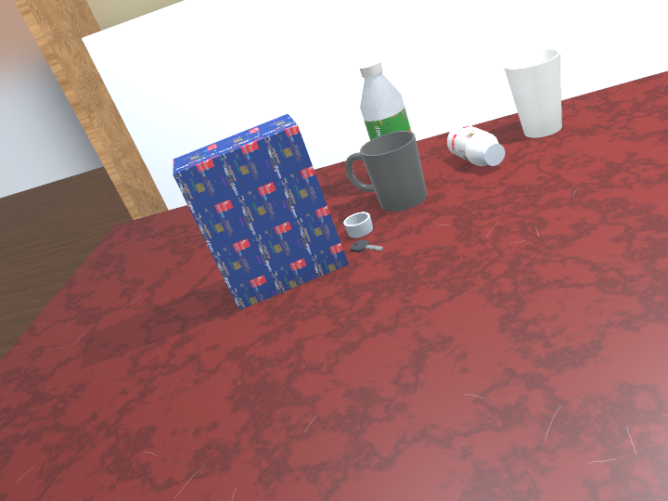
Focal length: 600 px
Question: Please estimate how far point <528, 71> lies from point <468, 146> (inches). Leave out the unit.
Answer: 5

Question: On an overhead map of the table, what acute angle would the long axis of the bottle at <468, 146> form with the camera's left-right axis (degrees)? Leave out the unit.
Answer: 73

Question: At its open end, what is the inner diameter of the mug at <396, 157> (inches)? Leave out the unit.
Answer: 3

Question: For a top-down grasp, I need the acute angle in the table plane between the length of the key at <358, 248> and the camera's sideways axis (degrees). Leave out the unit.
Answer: 41

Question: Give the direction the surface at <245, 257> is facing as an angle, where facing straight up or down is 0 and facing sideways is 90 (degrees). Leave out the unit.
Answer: 90

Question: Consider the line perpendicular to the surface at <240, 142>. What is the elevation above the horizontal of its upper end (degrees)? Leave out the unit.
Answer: 89

